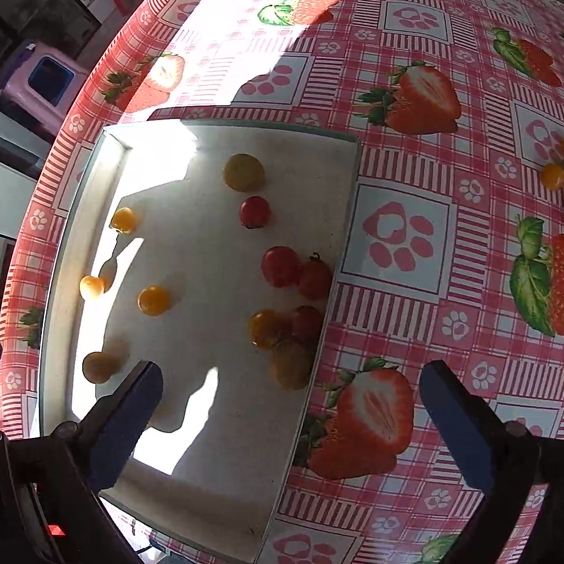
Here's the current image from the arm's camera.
1. Is the red cherry tomato near (x=315, y=276) too wide for the robot's fingers, which open to 1.3 in?
A: No B: Yes
A
2. Horizontal direction for moving the red cherry tomato near (x=315, y=276) to the white tray near (x=204, y=477)? (left/right)
A: right B: left
B
3. Would the gripper, opening to 2 in, be wide enough for the dark red tomato near (x=279, y=263)?
A: No B: Yes
B
4. Image question: is the white tray near (x=204, y=477) up or down from the brownish round fruit near (x=243, y=173)?
A: down B: up
A
5. For the dark red tomato near (x=279, y=263) to reach the location of the brownish round fruit near (x=243, y=173), what distances along the camera's left/right, up/down and forward/back are needed?
A: left 0.9 in, up 2.3 in, forward 0.5 in B: right 0.9 in, up 2.3 in, forward 0.5 in C: left 0.9 in, down 2.3 in, forward 0.5 in D: right 0.9 in, down 2.3 in, forward 0.5 in
A
